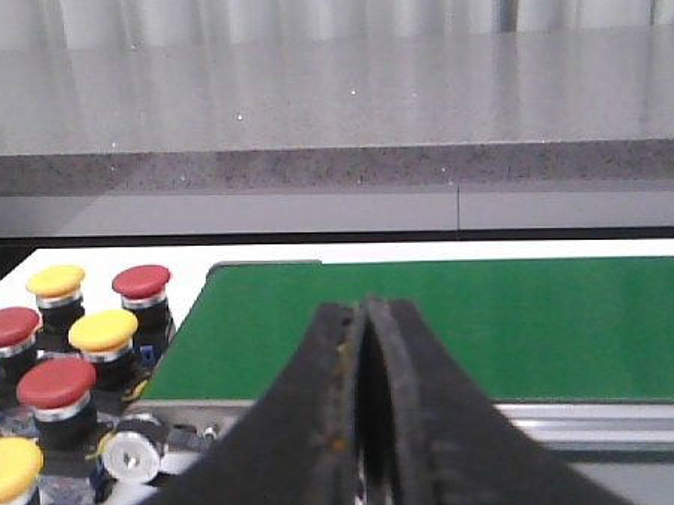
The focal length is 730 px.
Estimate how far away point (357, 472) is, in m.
0.07
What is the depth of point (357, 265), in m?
0.49
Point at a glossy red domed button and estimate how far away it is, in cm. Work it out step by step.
Position in the image: (58, 382)
Edge pixels: (20, 383), (93, 383)
Size in pixels = 93 - 20 = 73 px
True size ≈ 3.7 cm
Distance = focal length · true size / size in pixels = 730 · 3.7 / 73 = 37.0 cm
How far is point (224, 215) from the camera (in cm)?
70.3
